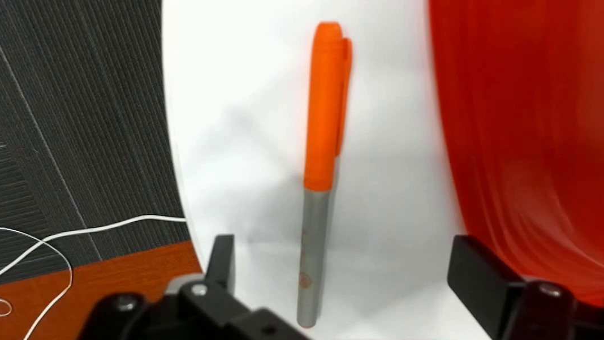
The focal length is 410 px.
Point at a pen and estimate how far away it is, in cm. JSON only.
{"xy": [316, 181], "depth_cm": 18.3}
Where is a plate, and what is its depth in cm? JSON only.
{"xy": [521, 113], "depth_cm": 16.9}
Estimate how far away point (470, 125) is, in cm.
17.2
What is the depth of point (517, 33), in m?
0.157
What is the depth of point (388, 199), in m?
0.194
